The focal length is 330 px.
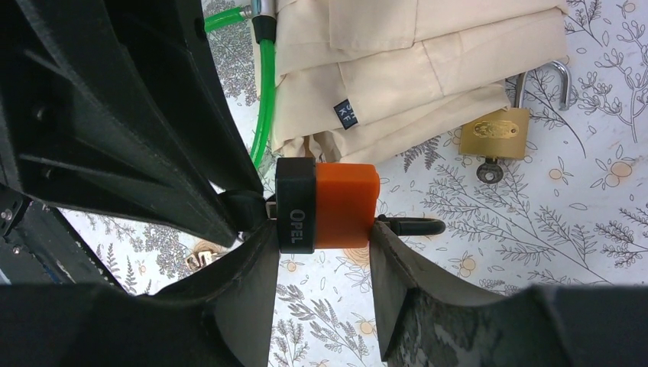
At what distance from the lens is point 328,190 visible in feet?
0.43

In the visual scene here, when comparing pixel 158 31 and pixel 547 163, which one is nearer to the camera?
pixel 158 31

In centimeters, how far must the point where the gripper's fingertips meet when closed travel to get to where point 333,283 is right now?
17.5

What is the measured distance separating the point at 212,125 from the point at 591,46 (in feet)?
0.94

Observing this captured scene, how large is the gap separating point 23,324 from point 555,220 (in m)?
0.30

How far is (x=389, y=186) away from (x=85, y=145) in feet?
0.75

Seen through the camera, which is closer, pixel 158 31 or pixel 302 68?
pixel 158 31

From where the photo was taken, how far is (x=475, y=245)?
0.893 feet

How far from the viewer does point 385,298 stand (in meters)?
0.11

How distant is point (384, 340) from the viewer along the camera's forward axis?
0.11m

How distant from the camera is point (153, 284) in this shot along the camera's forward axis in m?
0.37

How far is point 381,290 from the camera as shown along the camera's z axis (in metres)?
0.11

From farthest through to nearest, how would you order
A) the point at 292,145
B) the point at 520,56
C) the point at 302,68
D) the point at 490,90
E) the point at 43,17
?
the point at 292,145
the point at 302,68
the point at 490,90
the point at 520,56
the point at 43,17

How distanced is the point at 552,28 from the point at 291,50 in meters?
0.19

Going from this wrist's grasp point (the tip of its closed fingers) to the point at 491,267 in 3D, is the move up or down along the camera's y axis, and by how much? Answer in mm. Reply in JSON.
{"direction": "down", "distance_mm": 48}

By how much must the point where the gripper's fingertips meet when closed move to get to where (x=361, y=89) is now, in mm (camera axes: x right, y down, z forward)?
(28, -96, 113)

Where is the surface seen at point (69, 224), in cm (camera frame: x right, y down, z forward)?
(-33.0, 4.8, 41.8)

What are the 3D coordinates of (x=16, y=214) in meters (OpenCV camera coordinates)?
(-0.414, 0.036, 0.435)

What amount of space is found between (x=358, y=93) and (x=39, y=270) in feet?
1.54

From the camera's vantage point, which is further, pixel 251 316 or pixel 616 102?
pixel 616 102

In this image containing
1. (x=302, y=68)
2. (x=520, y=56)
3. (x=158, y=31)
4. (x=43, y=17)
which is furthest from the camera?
(x=302, y=68)

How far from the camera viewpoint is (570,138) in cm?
25.3

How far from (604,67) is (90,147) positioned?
0.33 m

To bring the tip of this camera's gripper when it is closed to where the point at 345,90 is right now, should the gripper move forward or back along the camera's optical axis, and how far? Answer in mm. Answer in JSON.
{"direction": "forward", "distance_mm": 121}

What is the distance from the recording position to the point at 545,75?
0.26 meters

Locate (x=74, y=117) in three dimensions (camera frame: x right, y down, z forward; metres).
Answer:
(-0.086, -0.024, 0.112)

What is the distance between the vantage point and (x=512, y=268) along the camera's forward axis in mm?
263
